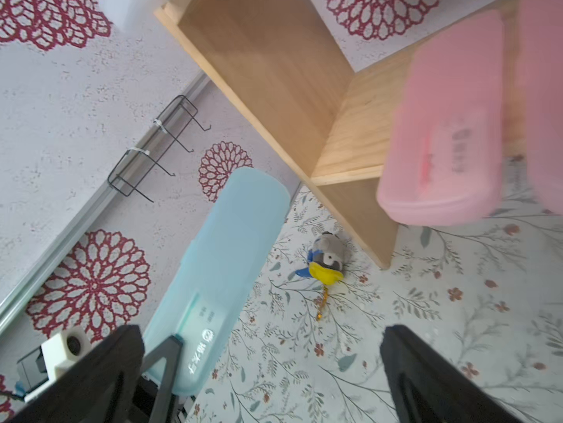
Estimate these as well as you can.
**How far away along the pointing direction is the pink pencil case at (440, 181) from the gripper fingertips?
(a) 98mm (b) 169mm**
a

**Left or right of the gripper: the pink pencil case at (440, 181)?
(a) left (b) right**
b

